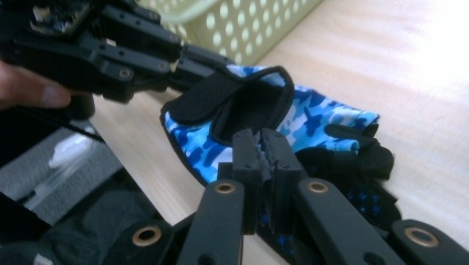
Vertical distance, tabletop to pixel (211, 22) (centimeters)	7
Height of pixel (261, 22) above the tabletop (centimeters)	4
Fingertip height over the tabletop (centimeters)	6
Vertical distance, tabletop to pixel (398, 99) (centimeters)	0
